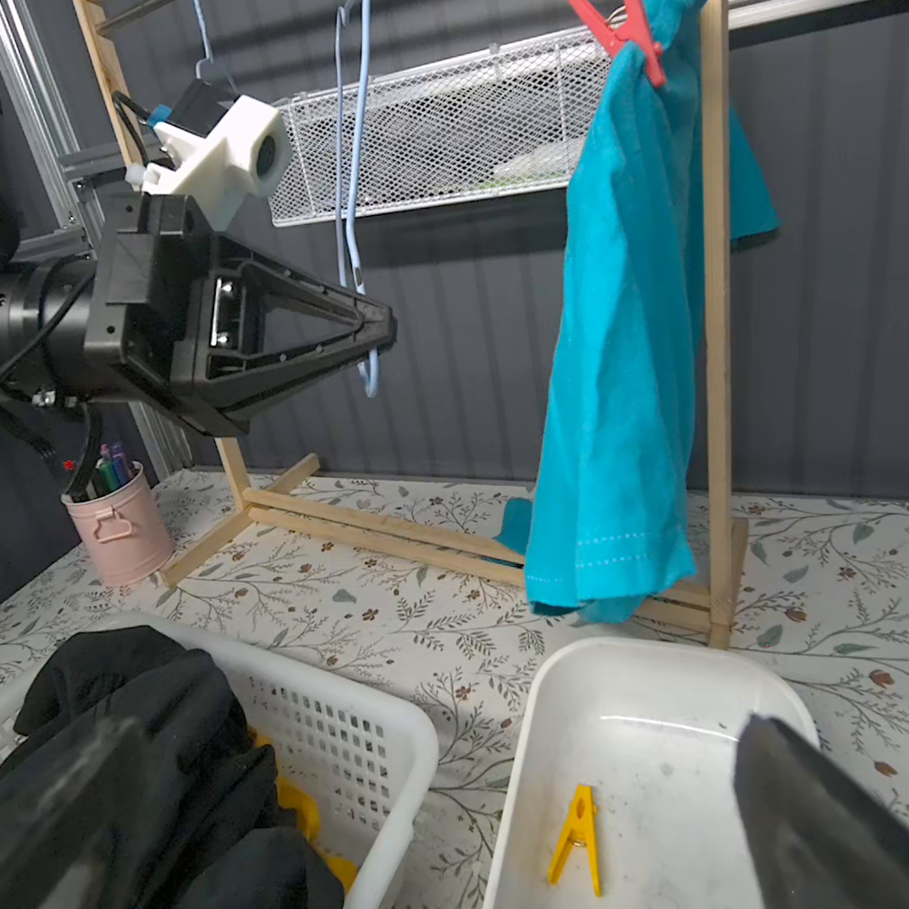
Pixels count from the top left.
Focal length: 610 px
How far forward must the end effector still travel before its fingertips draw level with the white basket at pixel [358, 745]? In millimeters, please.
about 204 mm
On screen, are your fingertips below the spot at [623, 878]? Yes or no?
no
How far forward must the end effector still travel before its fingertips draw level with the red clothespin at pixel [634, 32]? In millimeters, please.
about 217 mm
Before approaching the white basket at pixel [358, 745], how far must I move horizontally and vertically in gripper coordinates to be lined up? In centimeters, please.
left: 6.3 cm and down: 28.0 cm
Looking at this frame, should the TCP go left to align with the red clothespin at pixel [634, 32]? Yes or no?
no
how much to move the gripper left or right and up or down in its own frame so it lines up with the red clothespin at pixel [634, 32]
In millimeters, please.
right: 72 mm and up: 105 mm
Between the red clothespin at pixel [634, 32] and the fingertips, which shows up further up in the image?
the red clothespin at pixel [634, 32]
